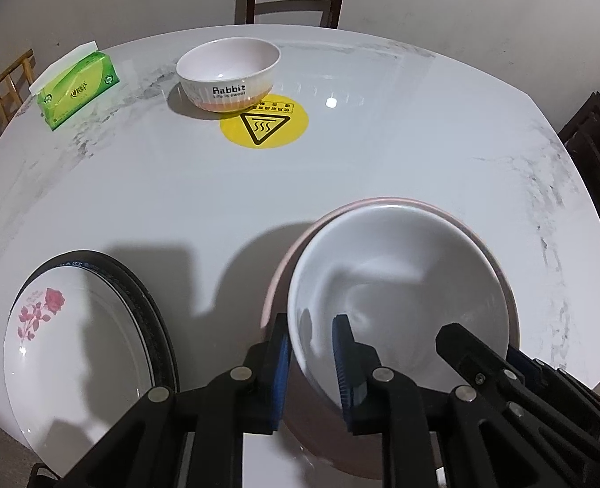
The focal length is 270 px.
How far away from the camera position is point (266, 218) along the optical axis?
0.743 ft

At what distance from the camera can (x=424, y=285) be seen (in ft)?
0.508

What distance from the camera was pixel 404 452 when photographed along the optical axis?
4.5cm

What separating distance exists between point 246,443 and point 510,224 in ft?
1.156

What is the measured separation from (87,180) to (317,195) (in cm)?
25.4

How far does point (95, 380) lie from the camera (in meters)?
0.150

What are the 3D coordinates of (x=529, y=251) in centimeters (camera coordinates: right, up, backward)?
(27.9, -0.8, -24.4)

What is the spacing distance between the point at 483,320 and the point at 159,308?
0.221m

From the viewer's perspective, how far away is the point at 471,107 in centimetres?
35.6

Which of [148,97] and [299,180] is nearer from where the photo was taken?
[299,180]

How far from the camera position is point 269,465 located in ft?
0.481

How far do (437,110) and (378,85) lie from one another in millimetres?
95

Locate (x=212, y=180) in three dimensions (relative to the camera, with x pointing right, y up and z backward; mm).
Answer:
(-81, 58, -237)

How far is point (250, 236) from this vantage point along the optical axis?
219 mm

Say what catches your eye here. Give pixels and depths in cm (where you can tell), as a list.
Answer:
- green tissue pack (79, 89)
- red flower (54, 300)
- round yellow warning sticker (271, 126): 27.4 cm
- dark-rimmed plate (152, 310): 16.1 cm
- marble table (404, 155): 27.7 cm
- white bowl (398, 292): 16.1 cm

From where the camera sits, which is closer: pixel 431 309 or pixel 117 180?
pixel 431 309

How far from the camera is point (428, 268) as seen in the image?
15.1cm

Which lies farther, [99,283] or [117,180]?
[117,180]
